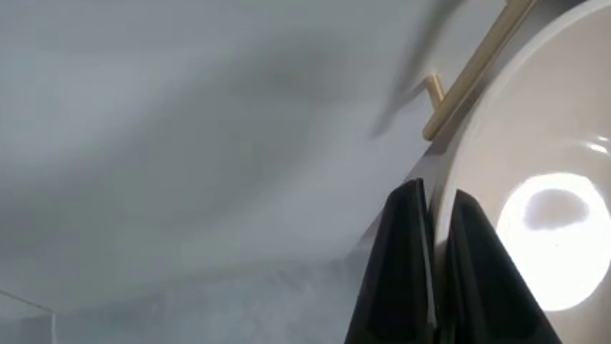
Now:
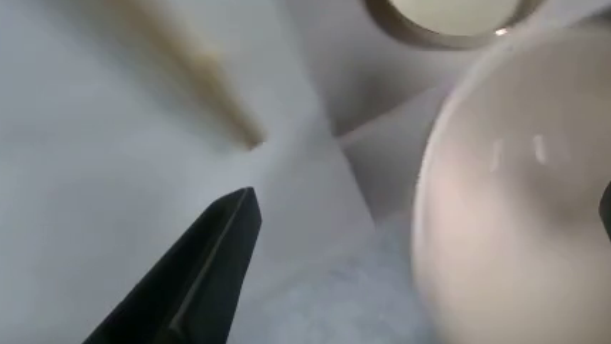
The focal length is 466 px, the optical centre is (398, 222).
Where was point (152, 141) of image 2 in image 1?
[347, 118]
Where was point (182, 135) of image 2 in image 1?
[361, 122]
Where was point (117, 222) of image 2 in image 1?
[267, 162]
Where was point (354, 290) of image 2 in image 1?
[296, 297]
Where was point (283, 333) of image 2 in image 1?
[218, 317]
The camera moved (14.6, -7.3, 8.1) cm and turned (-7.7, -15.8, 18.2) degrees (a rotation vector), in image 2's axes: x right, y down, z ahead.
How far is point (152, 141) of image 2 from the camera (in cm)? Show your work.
Match in image 1: (347, 118)
Lens distortion: small
Corrected for the turn = (347, 118) rotated by (7.7, 15.8, -18.2) degrees = (433, 52)
Disparity in x = 433 - 152 = 281 px
Pixels from centre = 433 - 398 = 35 px
Depth = (focal length * move right - pixels from centre * move ahead) / disparity = (466 * 14.6 - 35 * 8.1) / 281 = (6803.6 - 283.5) / 281 = 6520.1 / 281 = 23.2 cm
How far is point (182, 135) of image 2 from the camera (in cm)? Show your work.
Match in image 1: (361, 122)
Lens distortion: small
Corrected for the turn = (361, 122) rotated by (7.7, 15.8, -18.2) degrees = (448, 51)
Disparity in x = 448 - 182 = 266 px
Pixels from centre = 448 - 398 = 50 px
Depth = (focal length * move right - pixels from centre * move ahead) / disparity = (466 * 14.6 - 50 * 8.1) / 266 = (6803.6 - 405) / 266 = 6398.6 / 266 = 24.1 cm
